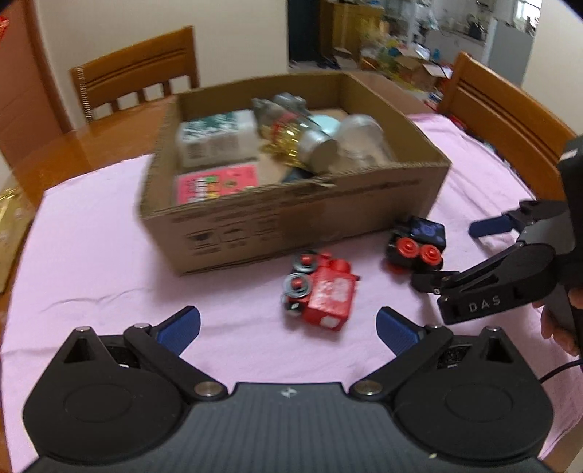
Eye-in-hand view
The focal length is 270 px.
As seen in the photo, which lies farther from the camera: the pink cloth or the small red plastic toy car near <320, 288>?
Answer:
The pink cloth
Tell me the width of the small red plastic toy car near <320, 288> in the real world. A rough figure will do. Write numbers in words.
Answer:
Forty-eight millimetres
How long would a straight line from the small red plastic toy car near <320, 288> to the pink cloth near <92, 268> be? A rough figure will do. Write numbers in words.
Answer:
Two hundred twenty-seven millimetres
